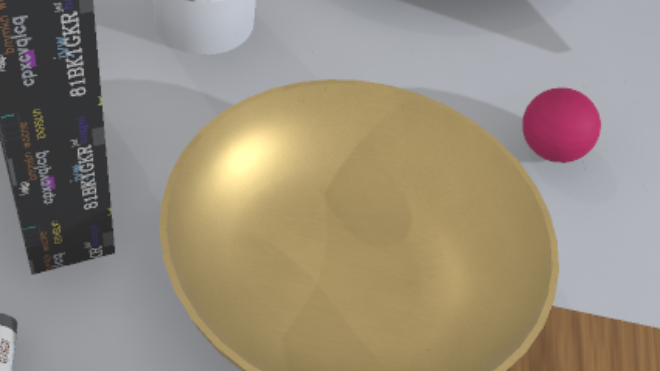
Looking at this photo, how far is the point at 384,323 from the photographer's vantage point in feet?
1.432

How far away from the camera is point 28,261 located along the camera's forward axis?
1.420ft

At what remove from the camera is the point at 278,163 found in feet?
1.549

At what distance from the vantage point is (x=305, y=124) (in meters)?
0.476

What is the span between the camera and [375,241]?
0.464 metres

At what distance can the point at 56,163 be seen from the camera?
0.380 m

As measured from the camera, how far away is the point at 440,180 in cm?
47.6
